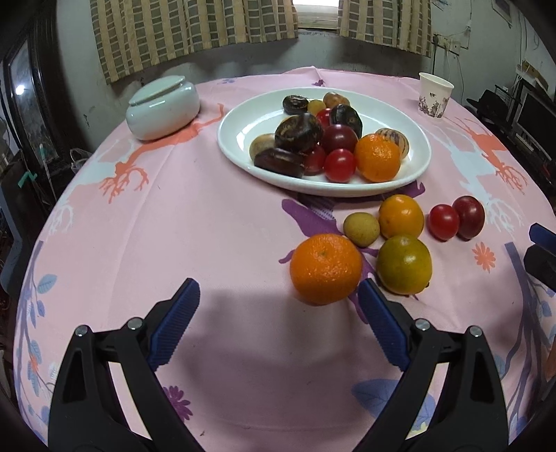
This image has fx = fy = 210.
From the green-yellow citrus near (405, 264) to the yellow-orange fruit near (401, 216) it is 4.1 centimeters.
The range from the camera to the small yellow-green fruit near (361, 229) is 14.4 centimeters.
The estimated distance from the pale lidded jar near (162, 108) to pixel (358, 223) is 31.6 centimeters.
The vector from the small yellow-green fruit near (361, 229) to pixel (229, 342) has a length of 11.9 centimeters.
The range from the camera to the green-yellow citrus near (405, 264) is 11.0 centimeters.
